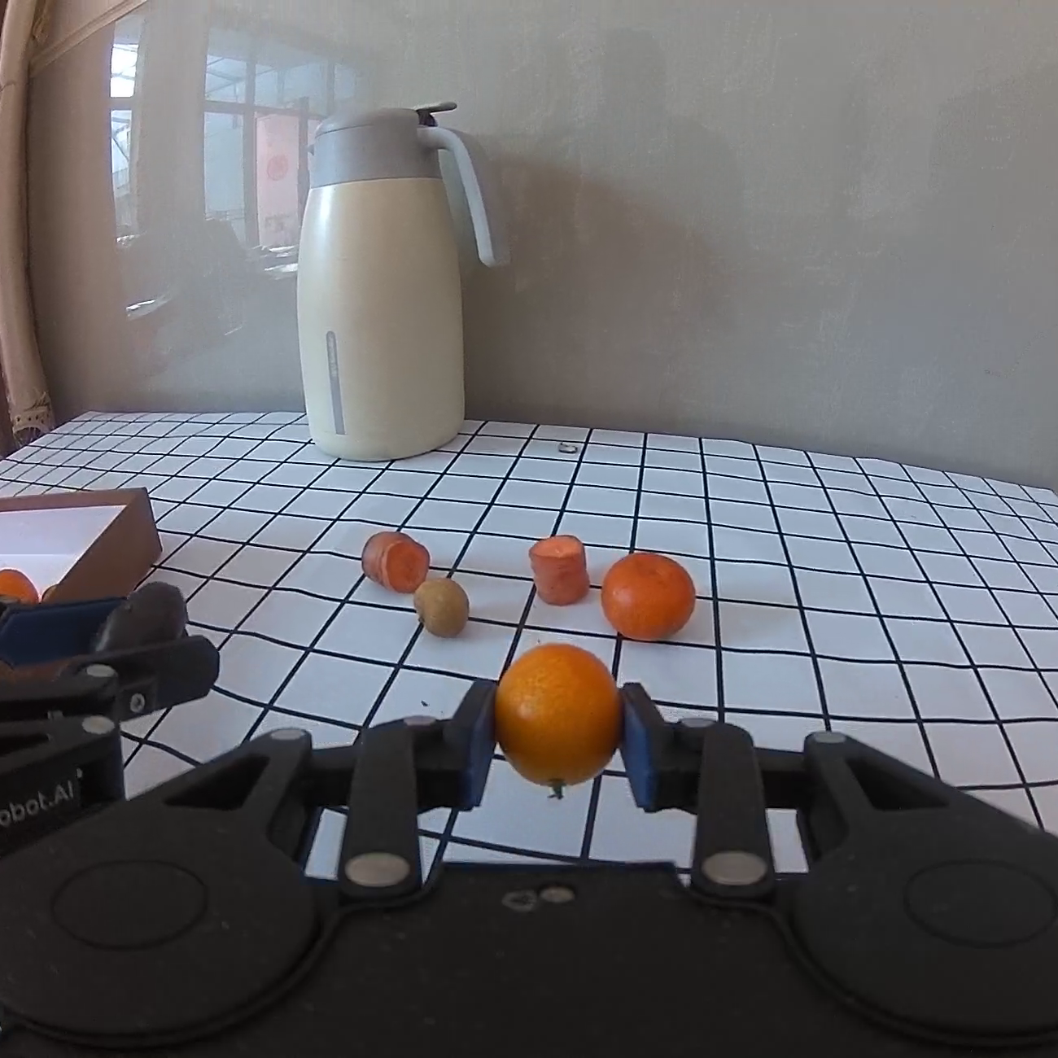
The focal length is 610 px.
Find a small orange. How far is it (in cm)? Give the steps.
Pixel: (647, 596)
Edges: (602, 589), (694, 604)
Apparent size = √((694 − 602)² + (604 − 589)²) = 93 px
Physical size ≈ 4.2 cm
Distance from the camera = focal length × physical size ÷ apparent size = 610 × 4.2 ÷ 93 = 27.5 cm
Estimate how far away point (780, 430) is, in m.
0.517
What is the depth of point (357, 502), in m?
0.399
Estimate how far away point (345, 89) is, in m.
0.418
